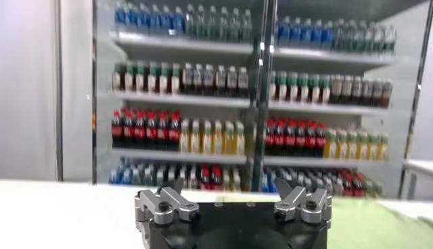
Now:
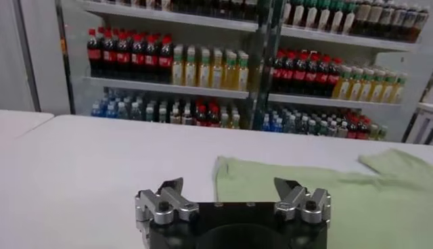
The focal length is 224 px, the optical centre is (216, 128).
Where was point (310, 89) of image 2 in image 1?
[301, 152]
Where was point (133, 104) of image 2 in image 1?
[146, 170]
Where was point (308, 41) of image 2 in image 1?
[294, 112]
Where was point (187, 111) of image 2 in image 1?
[193, 176]
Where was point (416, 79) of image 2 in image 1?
[396, 138]
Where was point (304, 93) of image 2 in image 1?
[296, 155]
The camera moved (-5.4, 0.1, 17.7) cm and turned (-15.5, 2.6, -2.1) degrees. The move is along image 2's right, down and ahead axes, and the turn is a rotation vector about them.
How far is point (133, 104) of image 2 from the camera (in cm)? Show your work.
Match in image 1: (146, 170)
Lens distortion: small
Corrected for the turn = (146, 170) rotated by (15.5, -2.6, 2.1) degrees = (135, 106)
Shift in x = 135 - 133 = 2 px, too small to triangulate
Estimated depth ≈ 125.6 cm
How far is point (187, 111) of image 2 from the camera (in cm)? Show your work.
Match in image 1: (193, 176)
Lens distortion: small
Corrected for the turn = (193, 176) rotated by (15.5, -2.6, 2.1) degrees = (183, 114)
Shift in x = 183 - 187 = -4 px, too small to triangulate
Estimated depth ≈ 129.4 cm
